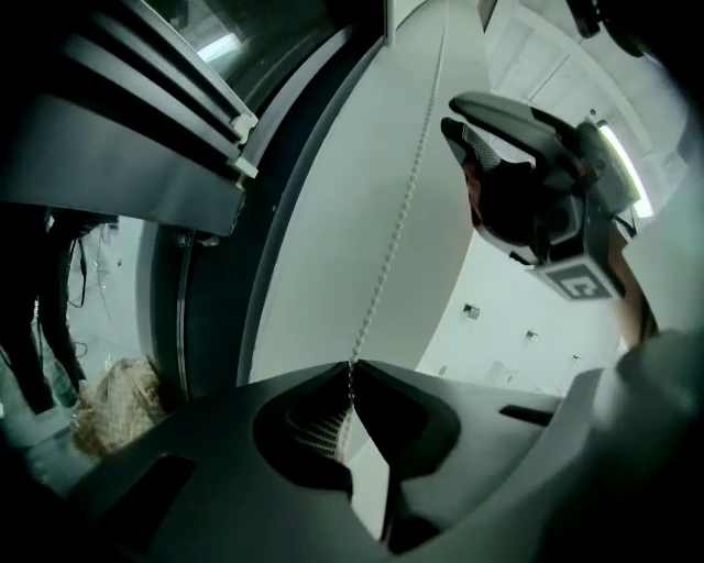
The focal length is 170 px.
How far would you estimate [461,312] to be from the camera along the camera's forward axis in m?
1.686

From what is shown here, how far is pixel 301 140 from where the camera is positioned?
168 millimetres

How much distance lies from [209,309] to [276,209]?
175 millimetres

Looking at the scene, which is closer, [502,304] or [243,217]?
[243,217]

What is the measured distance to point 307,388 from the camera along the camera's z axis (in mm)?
68

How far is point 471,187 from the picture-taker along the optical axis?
119 millimetres

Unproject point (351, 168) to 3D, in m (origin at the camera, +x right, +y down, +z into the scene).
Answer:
(0.000, -0.165, 0.216)

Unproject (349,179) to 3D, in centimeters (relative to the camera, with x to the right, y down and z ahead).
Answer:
(-0.4, -14.7, 21.7)

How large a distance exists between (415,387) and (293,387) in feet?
0.183

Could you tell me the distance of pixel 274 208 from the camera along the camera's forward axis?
0.182 meters

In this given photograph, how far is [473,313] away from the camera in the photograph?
1.640m

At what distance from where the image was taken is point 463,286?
1.677 metres

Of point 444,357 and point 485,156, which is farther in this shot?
point 444,357

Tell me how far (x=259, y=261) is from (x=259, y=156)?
4.99 inches

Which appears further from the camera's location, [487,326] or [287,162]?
[487,326]

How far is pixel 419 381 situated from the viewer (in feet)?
0.237

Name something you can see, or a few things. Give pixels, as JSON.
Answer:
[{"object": "bead chain", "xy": [402, 220]}]

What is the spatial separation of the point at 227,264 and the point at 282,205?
109mm
